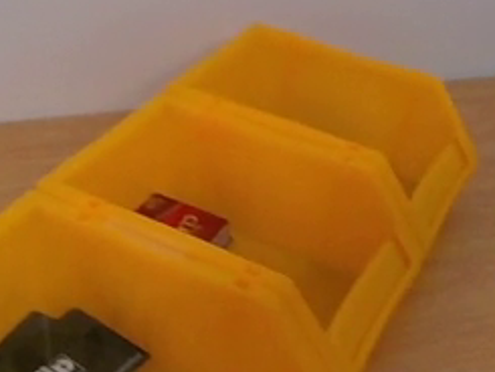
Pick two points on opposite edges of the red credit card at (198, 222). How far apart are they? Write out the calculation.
True span ≈ 5.7 cm
Endpoints: (145, 201), (230, 235)
Span in pixels = √((230 − 145)² + (235 − 201)²) = 92 px
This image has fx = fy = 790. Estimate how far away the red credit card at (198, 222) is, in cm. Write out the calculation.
Depth = focal length × true span ÷ span in pixels = 790 × 5.7 ÷ 92 = 48.9 cm
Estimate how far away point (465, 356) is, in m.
0.435
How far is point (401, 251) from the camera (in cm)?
43.8
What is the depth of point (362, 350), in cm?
38.8
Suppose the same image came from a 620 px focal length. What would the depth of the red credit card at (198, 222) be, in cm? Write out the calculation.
Depth = focal length × true span ÷ span in pixels = 620 × 5.7 ÷ 92 = 38.4 cm
